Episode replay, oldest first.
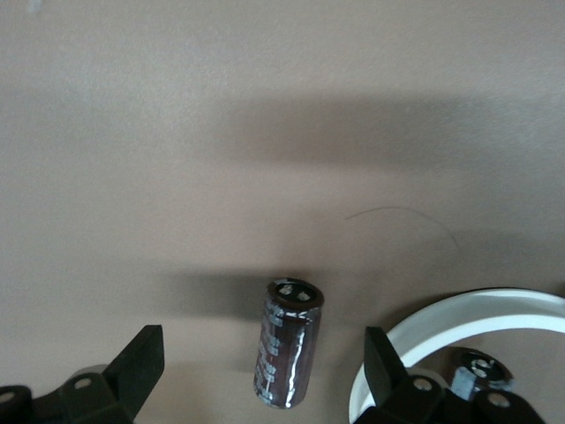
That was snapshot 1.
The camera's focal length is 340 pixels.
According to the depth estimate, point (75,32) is 6.1 inches from the camera.
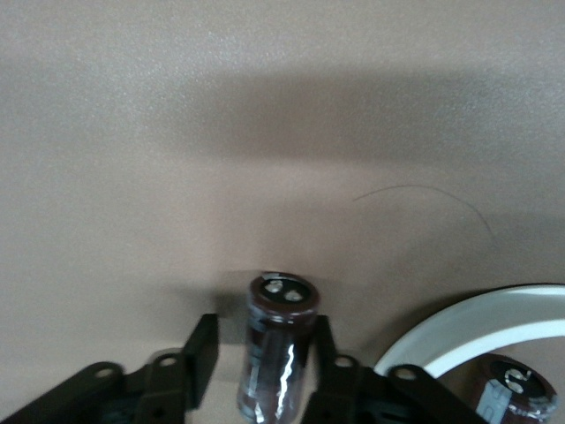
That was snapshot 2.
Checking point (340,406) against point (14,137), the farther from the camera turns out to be point (14,137).
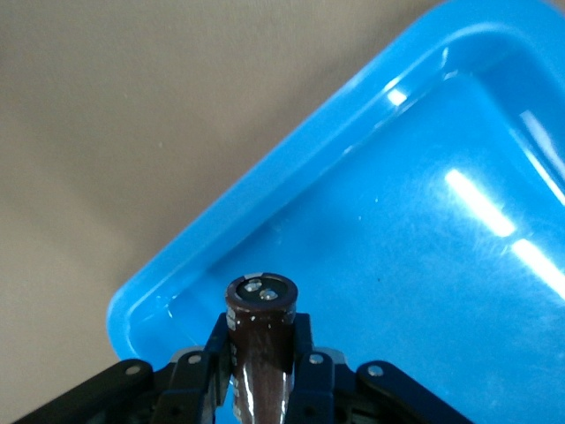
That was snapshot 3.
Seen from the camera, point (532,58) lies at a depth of 4.9 inches.
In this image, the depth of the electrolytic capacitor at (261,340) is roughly 4.9 inches.
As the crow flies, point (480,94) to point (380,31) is 2.1 inches.
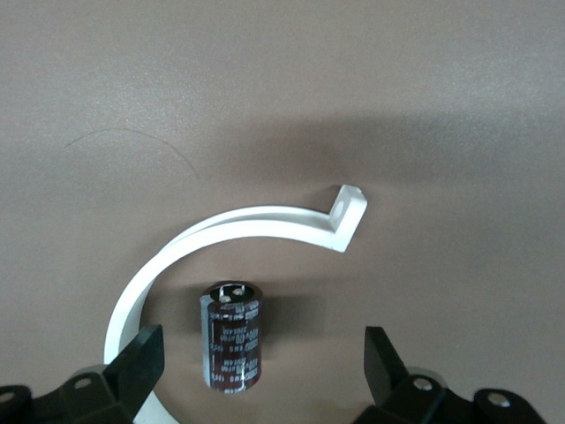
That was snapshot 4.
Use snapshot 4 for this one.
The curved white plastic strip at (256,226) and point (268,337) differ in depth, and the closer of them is the curved white plastic strip at (256,226).
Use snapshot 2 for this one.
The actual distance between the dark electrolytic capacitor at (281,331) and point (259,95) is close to 3.6 inches.
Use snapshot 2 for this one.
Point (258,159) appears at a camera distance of 5.4 inches.
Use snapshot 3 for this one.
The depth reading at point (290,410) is 3.4 inches.
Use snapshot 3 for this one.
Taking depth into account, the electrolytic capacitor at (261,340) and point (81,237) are 6.2 inches apart.
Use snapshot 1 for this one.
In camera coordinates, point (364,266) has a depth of 7.2 inches.
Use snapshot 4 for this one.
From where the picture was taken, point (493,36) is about 6.1 inches away.
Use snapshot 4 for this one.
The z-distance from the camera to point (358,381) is 7.7 inches.
